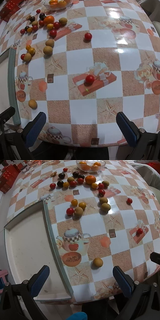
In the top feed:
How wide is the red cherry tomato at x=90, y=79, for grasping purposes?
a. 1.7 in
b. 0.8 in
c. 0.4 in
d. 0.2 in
b
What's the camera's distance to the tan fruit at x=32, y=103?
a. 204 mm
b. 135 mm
a
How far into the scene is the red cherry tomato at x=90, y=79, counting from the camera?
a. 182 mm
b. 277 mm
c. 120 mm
a
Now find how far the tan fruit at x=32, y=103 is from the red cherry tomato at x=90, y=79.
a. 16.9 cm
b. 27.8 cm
a
